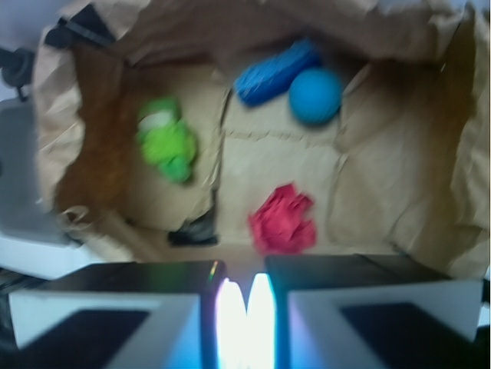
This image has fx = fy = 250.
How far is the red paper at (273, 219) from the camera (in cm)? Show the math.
Real span ≈ 4.2 cm
Edges: (248, 222), (301, 217)
Apparent span = √((301 - 248)² + (222 - 217)²) = 53 px
Distance from the camera = focal length · real span / apparent span = 250 · 4.2 / 53 = 19.8 cm
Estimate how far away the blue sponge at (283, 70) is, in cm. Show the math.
Real span ≈ 6.8 cm
Edges: (238, 95), (316, 52)
Apparent span = √((316 - 238)² + (95 - 52)²) = 89 px
Distance from the camera = focal length · real span / apparent span = 250 · 6.8 / 89 = 19.1 cm
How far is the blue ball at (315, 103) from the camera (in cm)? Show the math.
Real span ≈ 4.1 cm
Edges: (315, 68), (315, 124)
Apparent span = 124 - 68 = 56 px
Distance from the camera = focal length · real span / apparent span = 250 · 4.1 / 56 = 18.3 cm
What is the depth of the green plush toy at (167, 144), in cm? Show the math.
Real span ≈ 7.5 cm
Edges: (153, 100), (180, 181)
Apparent span = √((180 - 153)² + (181 - 100)²) = 85 px
Distance from the camera = focal length · real span / apparent span = 250 · 7.5 / 85 = 22.1 cm
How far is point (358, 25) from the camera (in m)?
0.132
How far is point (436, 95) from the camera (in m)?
0.174
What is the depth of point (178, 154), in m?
0.211
